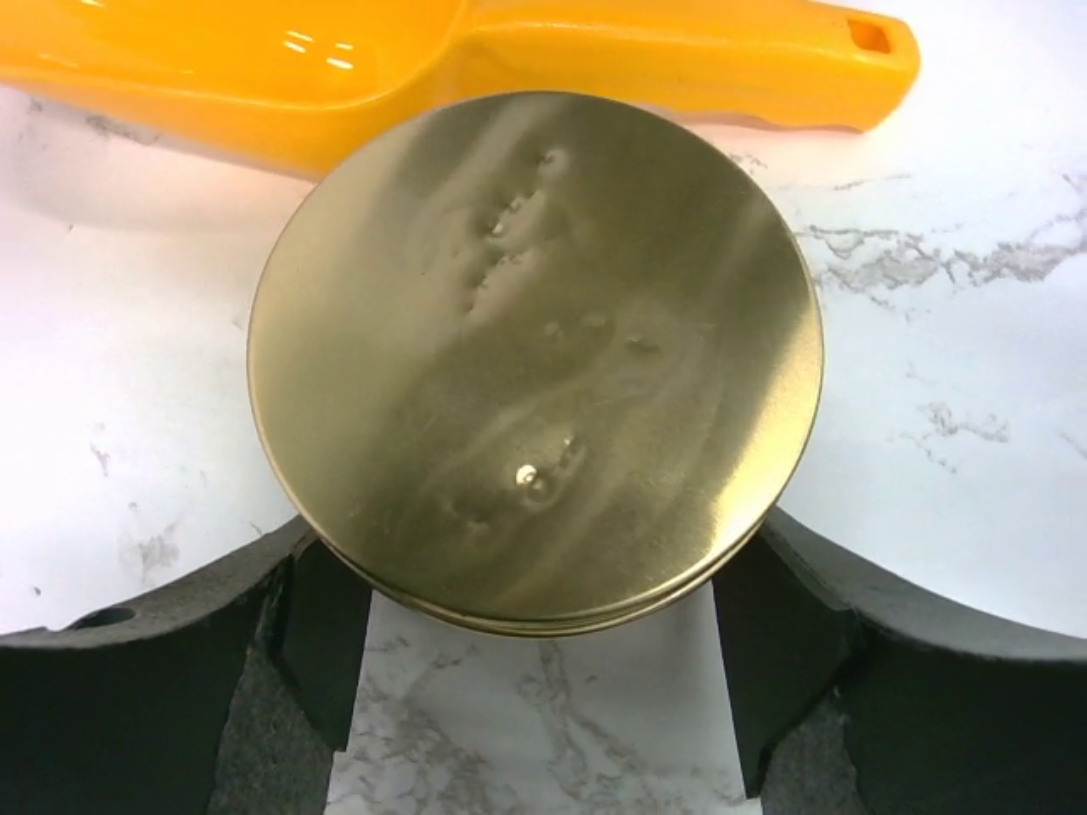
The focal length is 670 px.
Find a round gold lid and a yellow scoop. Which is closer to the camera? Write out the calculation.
Round gold lid: pixel (537, 335), depth ≈ 9.4 cm
Yellow scoop: pixel (405, 50), depth ≈ 15.3 cm
Comparison: 9.4 < 15.3
Closer to the camera: round gold lid
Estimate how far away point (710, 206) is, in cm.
9.9
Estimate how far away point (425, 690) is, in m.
0.14
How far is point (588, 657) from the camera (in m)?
0.14
